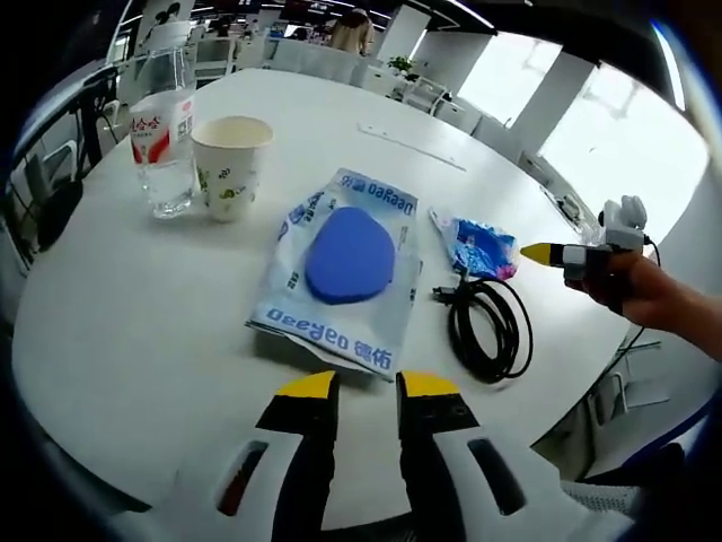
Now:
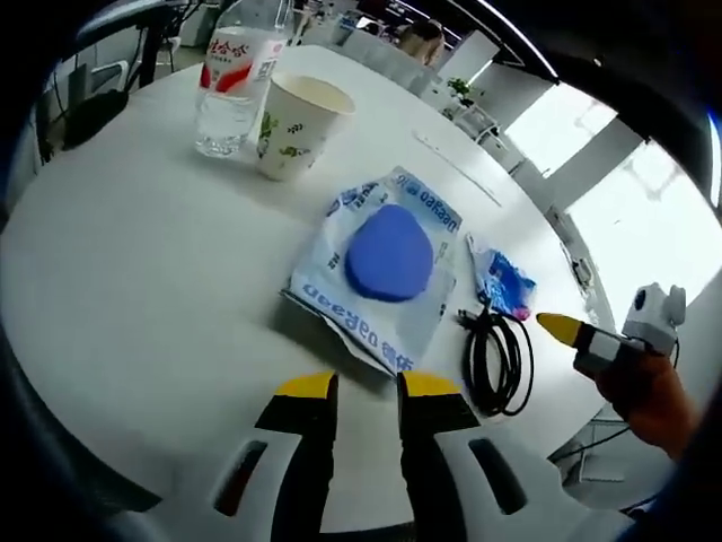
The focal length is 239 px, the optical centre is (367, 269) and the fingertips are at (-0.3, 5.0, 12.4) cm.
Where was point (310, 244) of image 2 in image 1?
[267, 272]
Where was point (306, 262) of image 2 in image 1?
[266, 290]
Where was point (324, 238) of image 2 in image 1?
[279, 262]
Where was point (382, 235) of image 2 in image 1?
[337, 240]
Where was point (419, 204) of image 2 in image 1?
[369, 199]
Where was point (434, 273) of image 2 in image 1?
[398, 261]
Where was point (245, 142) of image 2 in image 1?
[194, 195]
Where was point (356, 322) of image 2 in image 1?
[321, 331]
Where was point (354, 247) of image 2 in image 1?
[311, 261]
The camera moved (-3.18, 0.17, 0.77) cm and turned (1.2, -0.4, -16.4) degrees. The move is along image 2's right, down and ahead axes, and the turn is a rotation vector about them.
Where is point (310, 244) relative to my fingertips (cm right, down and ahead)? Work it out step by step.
Match in image 1: (267, 272)
Lens distortion: too large to triangulate
Depth ≈ 16.6 cm
Right of the camera ≈ -4.1 cm
Down from the camera ≈ -1.8 cm
Offset = (right, down, depth) − fingertips = (-4.1, -1.8, 16.6) − (-0.3, 5.0, 12.4) = (-3.8, -6.8, 4.2) cm
Between the fingers? no
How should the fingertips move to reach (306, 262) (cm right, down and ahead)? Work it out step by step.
Match in image 1: (266, 290)
Lens distortion: too large to triangulate
Depth ≈ 14.9 cm
Right of the camera = (x − centre x) × depth ÷ focal length = (306 − 367) × 14.9 ÷ 239 = -3.8 cm
Down from the camera = (y − centre y) × depth ÷ focal length = (262 − 269) × 14.9 ÷ 239 = -0.4 cm
Offset = (right, down, depth) − fingertips = (-3.8, -0.4, 14.9) − (-0.3, 5.0, 12.4) = (-3.5, -5.4, 2.5) cm
Between the fingers? no
